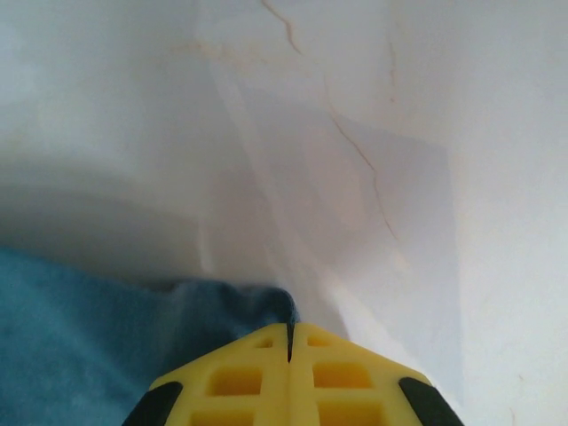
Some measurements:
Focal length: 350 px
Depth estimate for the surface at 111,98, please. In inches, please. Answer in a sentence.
The surface at 111,98 sits 2.5 inches from the camera.
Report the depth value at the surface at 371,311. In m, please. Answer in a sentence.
The z-distance from the camera to the surface at 371,311 is 0.119 metres.
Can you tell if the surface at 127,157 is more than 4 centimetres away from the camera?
yes
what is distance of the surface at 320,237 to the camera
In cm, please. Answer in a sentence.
Seen from the camera, the surface at 320,237 lies at a depth of 9.7 centimetres.
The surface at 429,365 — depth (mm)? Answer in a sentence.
The z-distance from the camera to the surface at 429,365 is 149 millimetres.
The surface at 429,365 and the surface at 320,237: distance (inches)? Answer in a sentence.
A straight line from the surface at 429,365 to the surface at 320,237 would be 3.7 inches long.
